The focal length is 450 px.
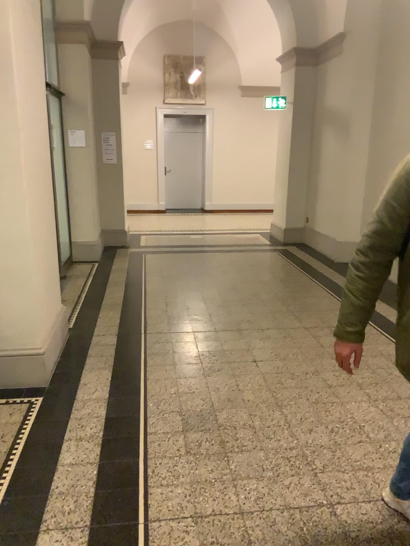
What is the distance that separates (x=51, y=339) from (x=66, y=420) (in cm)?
70

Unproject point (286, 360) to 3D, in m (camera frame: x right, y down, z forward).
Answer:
(0.61, 0.70, 3.38)

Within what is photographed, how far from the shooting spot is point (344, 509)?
1.97m

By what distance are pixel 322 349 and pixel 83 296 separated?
8.02 ft

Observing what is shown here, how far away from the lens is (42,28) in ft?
9.94

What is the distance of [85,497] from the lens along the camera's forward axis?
2020mm

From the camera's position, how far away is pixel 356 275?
156 centimetres

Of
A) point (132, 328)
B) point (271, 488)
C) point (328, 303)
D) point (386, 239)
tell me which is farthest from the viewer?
point (328, 303)

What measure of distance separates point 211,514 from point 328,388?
4.36ft

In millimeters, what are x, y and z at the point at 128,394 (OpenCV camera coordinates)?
(-482, 811, 2875)

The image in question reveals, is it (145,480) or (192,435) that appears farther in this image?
(192,435)

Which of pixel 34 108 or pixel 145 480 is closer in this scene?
pixel 145 480

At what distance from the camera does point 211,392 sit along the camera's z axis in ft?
9.55

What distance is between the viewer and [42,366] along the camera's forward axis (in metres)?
2.99

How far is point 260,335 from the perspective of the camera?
151 inches

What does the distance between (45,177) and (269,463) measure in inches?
90.4

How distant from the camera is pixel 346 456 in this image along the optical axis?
2312 mm

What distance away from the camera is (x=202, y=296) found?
15.8 feet

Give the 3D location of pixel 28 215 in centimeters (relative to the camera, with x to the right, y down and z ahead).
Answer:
(-109, -32, 280)

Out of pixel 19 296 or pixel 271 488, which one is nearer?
pixel 271 488

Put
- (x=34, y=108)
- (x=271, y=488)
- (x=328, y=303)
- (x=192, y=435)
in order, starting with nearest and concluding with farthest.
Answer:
1. (x=271, y=488)
2. (x=192, y=435)
3. (x=34, y=108)
4. (x=328, y=303)

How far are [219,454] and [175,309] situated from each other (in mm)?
2208

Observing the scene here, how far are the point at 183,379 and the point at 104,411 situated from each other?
0.60 metres
